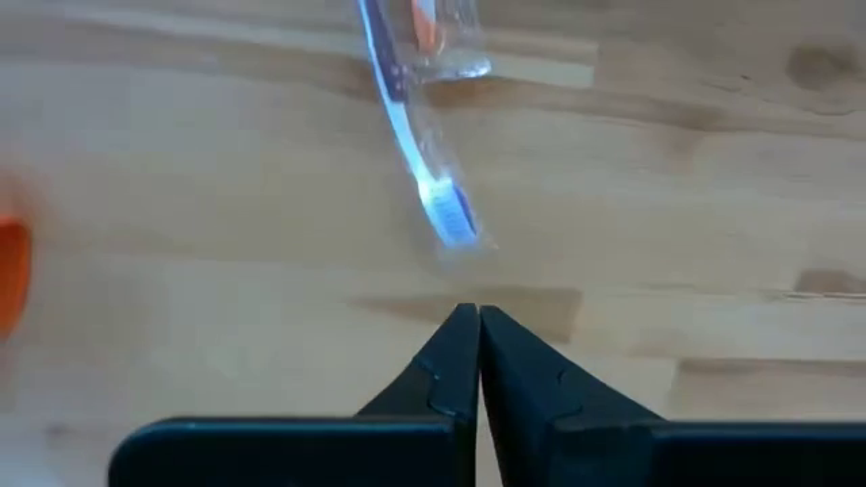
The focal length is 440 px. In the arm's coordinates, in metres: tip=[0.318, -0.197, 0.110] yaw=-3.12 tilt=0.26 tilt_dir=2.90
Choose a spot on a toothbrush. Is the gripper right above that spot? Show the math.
Toothbrush: at (440, 191)
Where the gripper would land: (404, 205)
Offset right in the picture ≈ 0.015 m
Offset up in the picture ≈ 0.006 m
Picture right, in the arm's axes = (cos(yaw), sin(yaw)) = (cos(-3.12), sin(-3.12)) = (-1.000, -0.022)
Picture up, in the arm's axes = (-sin(yaw), cos(yaw)) = (0.022, -1.000)
Move = offset right · picture right + offset up · picture up = 0.015 · (-1.000, -0.022) + 0.006 · (0.022, -1.000) = (-0.015, -0.006) m
New position = tip + move = (0.318, -0.197) + (-0.015, -0.006) = (0.303, -0.203) m
Distance to move = √((-0.015)² + (-0.006)²) = 0.016 m
Lined up (within 0.02 m)? 0.016 < 0.02, so yes
